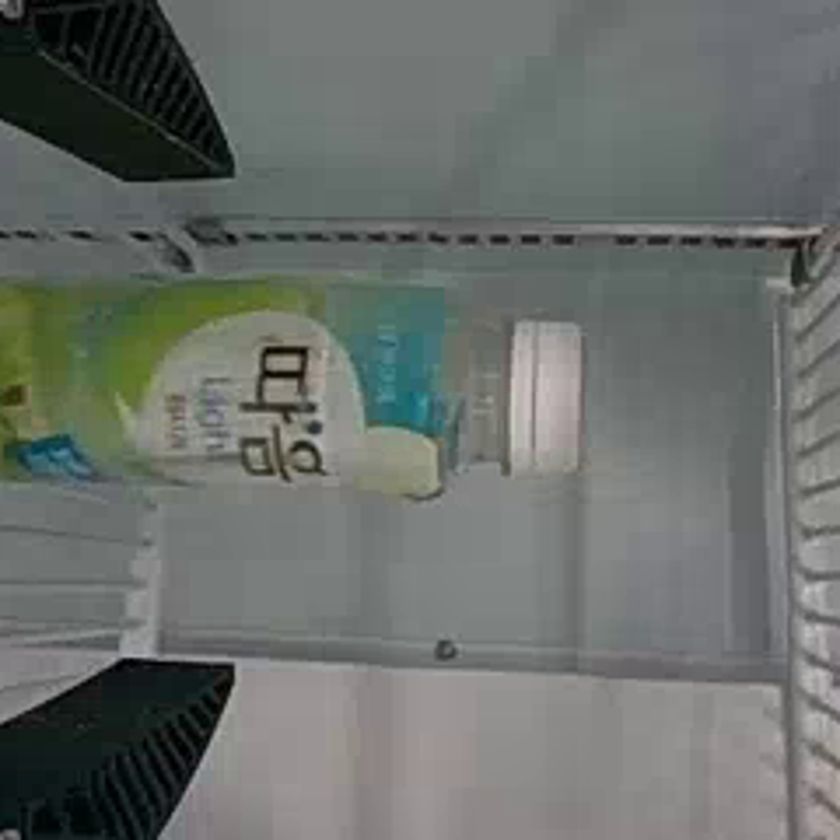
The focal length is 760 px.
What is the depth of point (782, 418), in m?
0.349
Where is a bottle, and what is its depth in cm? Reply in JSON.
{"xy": [274, 379], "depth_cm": 17.7}
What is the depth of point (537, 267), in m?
0.365
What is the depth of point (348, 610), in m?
0.353
